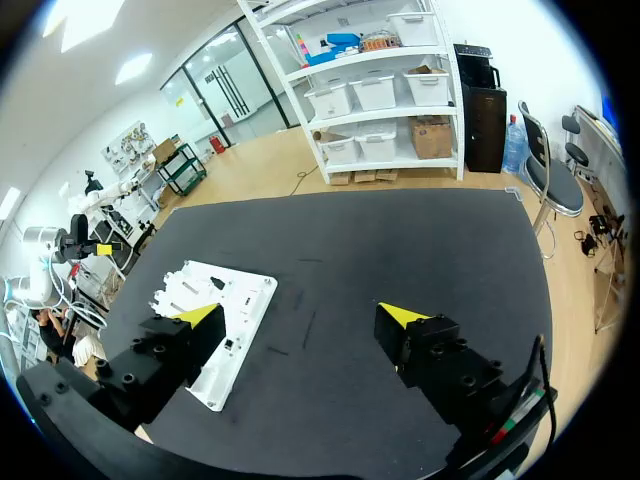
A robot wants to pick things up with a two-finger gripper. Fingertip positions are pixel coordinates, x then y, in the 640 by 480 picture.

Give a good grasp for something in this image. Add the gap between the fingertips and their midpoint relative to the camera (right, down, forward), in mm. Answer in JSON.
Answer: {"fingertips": [[241, 305], [276, 304]], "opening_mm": 69, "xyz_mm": [-83, 117, 327]}

